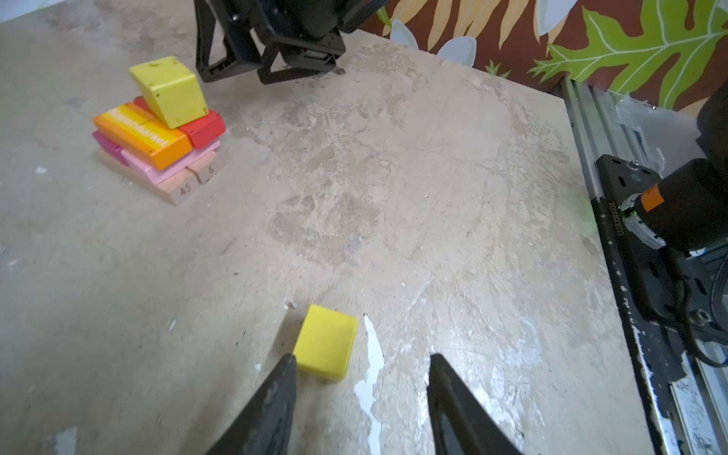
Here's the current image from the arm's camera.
The width of the small bright yellow wooden cube at <325, 342> is three centimetres.
Depth-wise, of the orange bar at <145, 133> and the small bright yellow wooden cube at <325, 342>, the nearer is the small bright yellow wooden cube.
Of the red block at <203, 127> and the yellow-green block at <169, 90>, the lower depth value goes to the yellow-green block.
